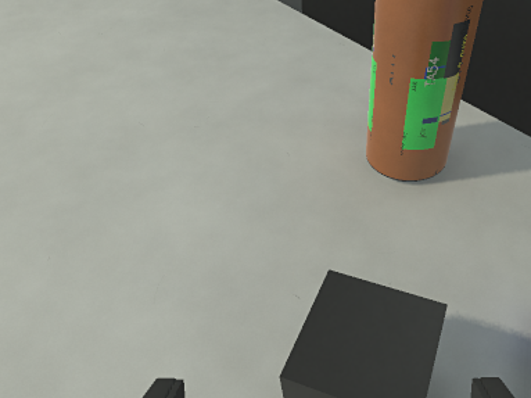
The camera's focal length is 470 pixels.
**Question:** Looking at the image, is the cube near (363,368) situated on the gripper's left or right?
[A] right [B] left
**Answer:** [A]

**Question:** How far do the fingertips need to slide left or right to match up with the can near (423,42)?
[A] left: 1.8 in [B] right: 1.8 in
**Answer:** [B]

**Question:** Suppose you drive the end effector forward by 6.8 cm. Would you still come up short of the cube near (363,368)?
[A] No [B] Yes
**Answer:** [A]

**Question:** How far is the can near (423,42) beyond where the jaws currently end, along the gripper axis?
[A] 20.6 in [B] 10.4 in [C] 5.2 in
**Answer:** [C]

